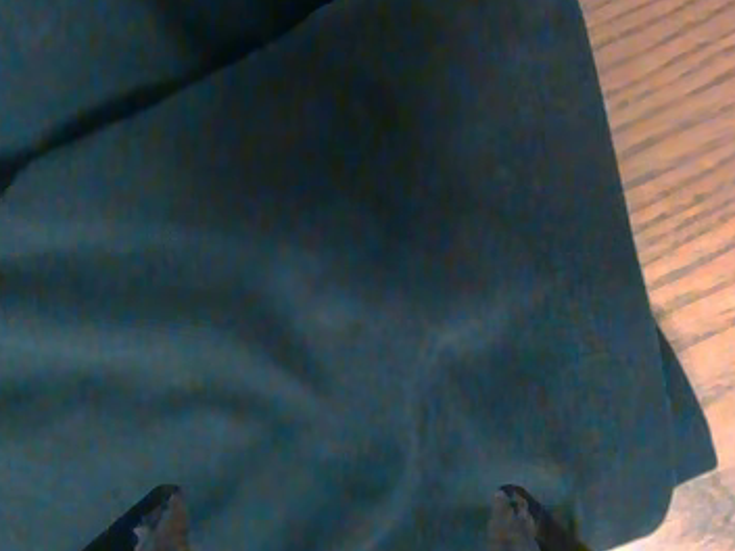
Moving straight along its axis, the tool tip reaches the level of the dark fabric seen at (157, 220) after 73 mm.
The dark fabric seen at (157, 220) is positioned to the gripper's left.
In my own camera frame, to point at the dark fabric seen at (157, 220) I have to go up.
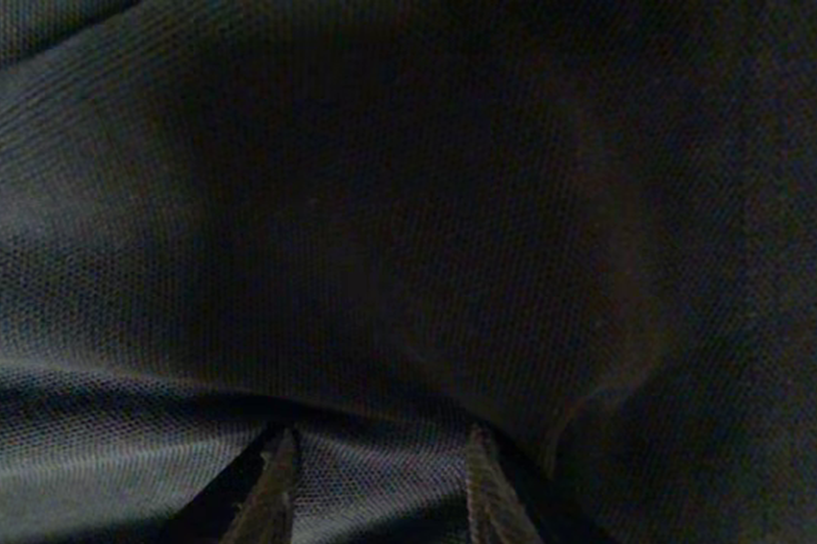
Moving straight along its axis, the tool tip reaches the level of the dark fabric seen at (386, 221) after 16 mm.
In my own camera frame, to point at the dark fabric seen at (386, 221) I have to go up.
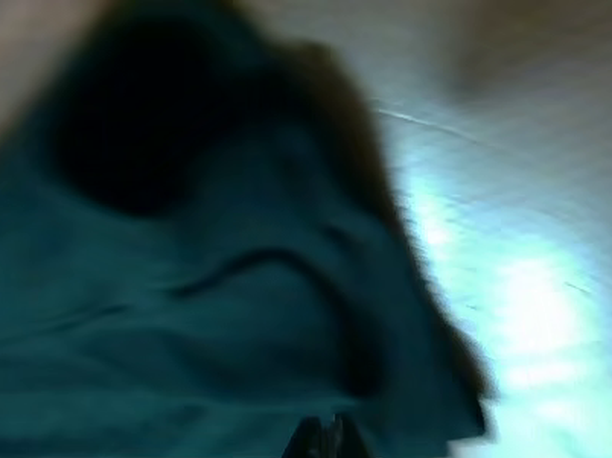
Moving straight along its axis, the tool tip reaches the level of the dark fabric seen at (153, 298) after 94 mm.
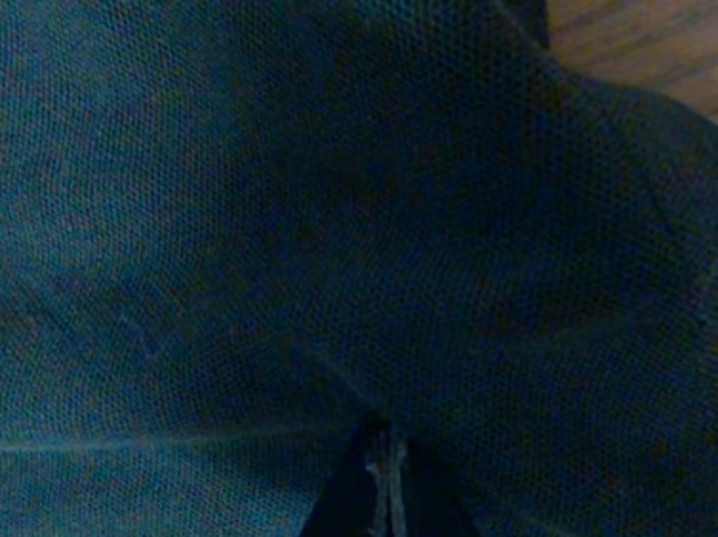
Moving straight along its axis, the tool tip reaches the level of the dark fabric seen at (225, 200) after 11 mm.
